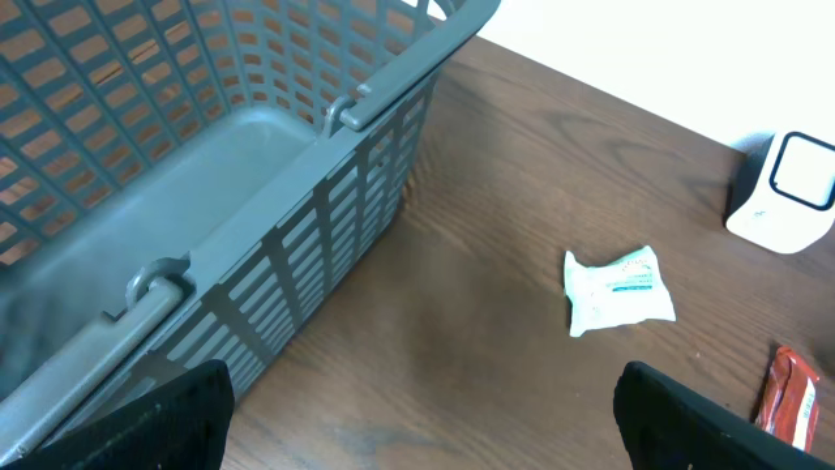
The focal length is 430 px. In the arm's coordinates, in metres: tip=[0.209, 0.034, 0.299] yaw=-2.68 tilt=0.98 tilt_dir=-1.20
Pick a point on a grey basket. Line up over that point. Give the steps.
Grey basket: at (189, 223)
Where the gripper would land: (372, 451)
Error right in the picture: about -0.199 m
Error up in the picture: about 0.203 m
Picture right, in the arm's axes = (cos(yaw), sin(yaw)) = (cos(-2.68), sin(-2.68)) = (-0.895, -0.445)
Picture up, in the arm's axes = (-sin(yaw), cos(yaw)) = (0.445, -0.895)
Move = error right * picture right + error up * picture up = -0.199 * (-0.895, -0.445) + 0.203 * (0.445, -0.895) = (0.268, -0.093) m
New position = tip + move = (0.209, 0.034) + (0.268, -0.093) = (0.477, -0.059) m
Length of the move = sqrt(0.268^2 + (-0.093)^2) = 0.284 m
Lined up already (within 0.02 m)? 0.284 >= 0.02, so no
